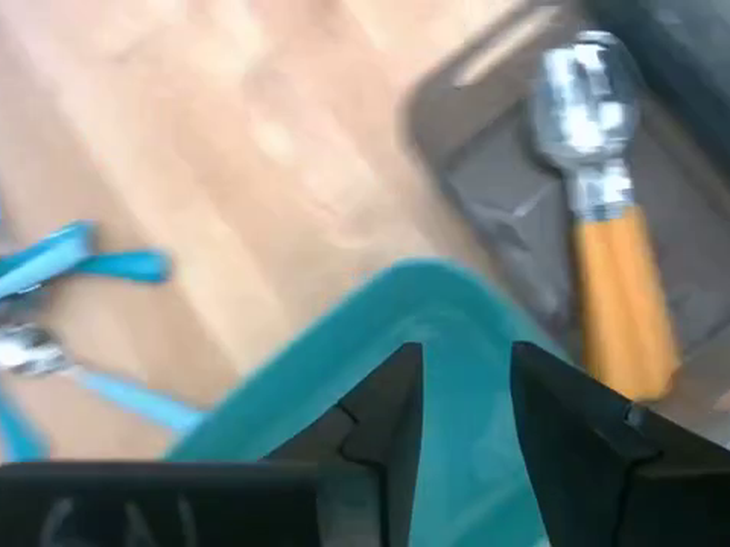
Input: Does the gray bin @ (499,205) have to shift right or left so it's in the horizontal middle of the photo? Answer in JSON.
Output: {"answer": "left"}
Input: Compared with the gripper, is the orange-handled spoon @ (607,228) farther left? Answer in JSON.
Output: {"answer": false}
